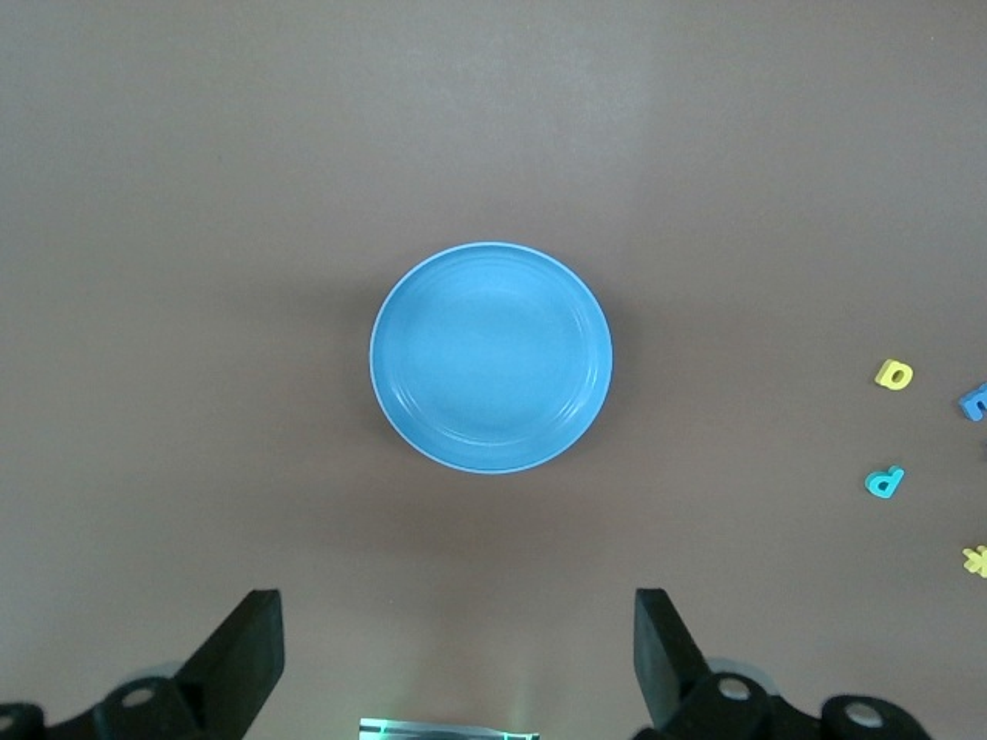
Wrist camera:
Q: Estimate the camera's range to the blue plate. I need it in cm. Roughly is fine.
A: Approx. 50 cm.
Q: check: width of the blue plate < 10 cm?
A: Nope.
